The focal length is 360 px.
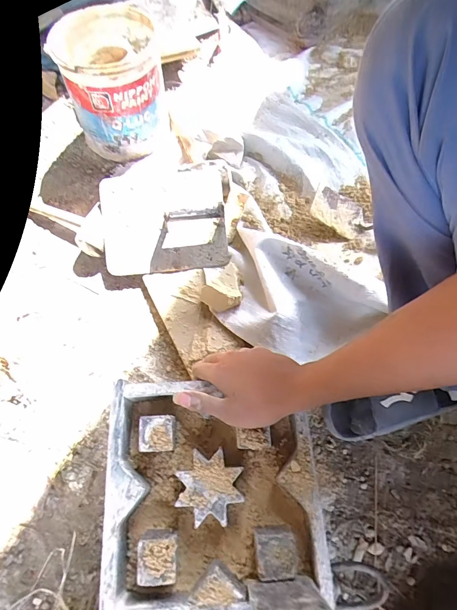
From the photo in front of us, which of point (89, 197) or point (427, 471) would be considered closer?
point (427, 471)

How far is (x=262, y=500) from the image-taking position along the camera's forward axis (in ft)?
1.368

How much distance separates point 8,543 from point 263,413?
1.326 ft

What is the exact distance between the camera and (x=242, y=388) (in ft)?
1.270

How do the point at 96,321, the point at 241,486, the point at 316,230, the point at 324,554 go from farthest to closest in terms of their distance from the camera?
the point at 316,230, the point at 96,321, the point at 241,486, the point at 324,554

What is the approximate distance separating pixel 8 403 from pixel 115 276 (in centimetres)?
25.7

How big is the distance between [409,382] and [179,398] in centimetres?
23.3

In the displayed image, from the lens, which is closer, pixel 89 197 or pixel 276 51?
pixel 89 197

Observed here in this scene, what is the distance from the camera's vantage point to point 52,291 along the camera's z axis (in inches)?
24.10

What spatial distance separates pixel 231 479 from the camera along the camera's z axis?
39.0cm

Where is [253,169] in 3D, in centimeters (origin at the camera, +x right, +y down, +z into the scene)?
(4.8, -27.1, 71.1)

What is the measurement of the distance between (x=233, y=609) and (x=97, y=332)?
41.1cm

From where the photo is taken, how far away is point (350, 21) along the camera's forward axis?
0.845 meters

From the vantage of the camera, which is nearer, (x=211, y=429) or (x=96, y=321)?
(x=211, y=429)

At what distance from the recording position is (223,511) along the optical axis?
1.252 ft

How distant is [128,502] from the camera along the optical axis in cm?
37.9

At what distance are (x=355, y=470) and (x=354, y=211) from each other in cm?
44.0

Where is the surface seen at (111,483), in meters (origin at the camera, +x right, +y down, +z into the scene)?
(-0.127, 0.192, 0.385)

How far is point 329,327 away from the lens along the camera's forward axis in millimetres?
576

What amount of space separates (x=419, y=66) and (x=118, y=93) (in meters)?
0.500

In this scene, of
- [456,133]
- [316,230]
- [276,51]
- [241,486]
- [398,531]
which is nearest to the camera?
[456,133]

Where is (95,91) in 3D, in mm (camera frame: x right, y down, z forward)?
(-219, -350, 573)

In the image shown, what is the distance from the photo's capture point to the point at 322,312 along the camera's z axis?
22.59 inches
